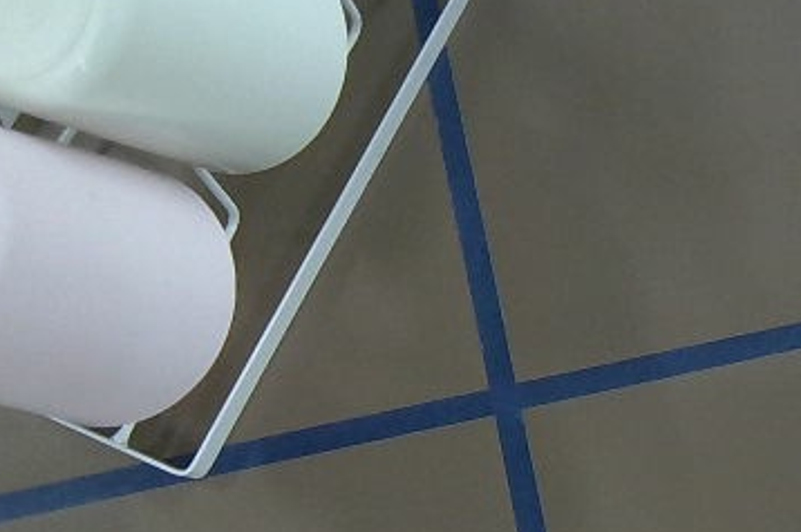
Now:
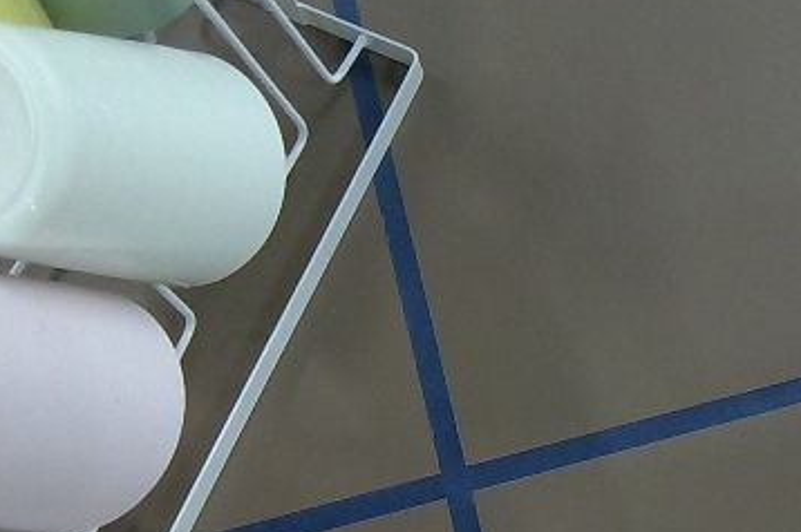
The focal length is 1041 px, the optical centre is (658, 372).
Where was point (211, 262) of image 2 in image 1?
[265, 146]
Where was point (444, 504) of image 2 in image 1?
[492, 420]
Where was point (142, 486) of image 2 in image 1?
[186, 380]
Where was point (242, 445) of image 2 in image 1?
[284, 350]
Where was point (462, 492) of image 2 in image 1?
[511, 410]
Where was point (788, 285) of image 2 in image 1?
out of view
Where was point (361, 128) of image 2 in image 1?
[417, 22]
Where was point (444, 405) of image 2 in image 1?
[495, 319]
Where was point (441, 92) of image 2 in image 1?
out of view
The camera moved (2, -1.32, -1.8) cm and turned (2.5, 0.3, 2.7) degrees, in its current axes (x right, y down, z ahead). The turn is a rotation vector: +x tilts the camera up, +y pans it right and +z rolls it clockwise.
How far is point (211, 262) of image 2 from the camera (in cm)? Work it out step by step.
In image 1: (265, 146)
Lens distortion: small
Without the rotation = (265, 146) rotated by (-2.5, -0.3, -2.7) degrees = (253, 211)
Parallax in y = 211 − 262 = -51 px
Pixels from centre = 211 − 372 = -161 px
Depth = (focal length × move down − pixels from centre × move ahead) / parallax = (1041 × (-1.32) − (-161) × (-1.8)) / (-51) = (-1374.12 − 289.8) / (-51) = -1663.92 / (-51) = 32.6 cm
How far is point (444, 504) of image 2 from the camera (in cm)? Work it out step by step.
In image 1: (492, 420)
Lens distortion: small
Without the rotation = (492, 420) rotated by (-2.5, -0.3, -2.7) degrees = (489, 474)
Parallax in x = 489 − 444 = 45 px
Pixels from centre = 489 − 658 = -169 px
Depth = (focal length × move right − pixels from centre × move ahead) / parallax = (1041 × 2 − (-169) × (-1.8)) / 45 = (2082 − 304.2) / 45 = 1777.8 / 45 = 39.5 cm
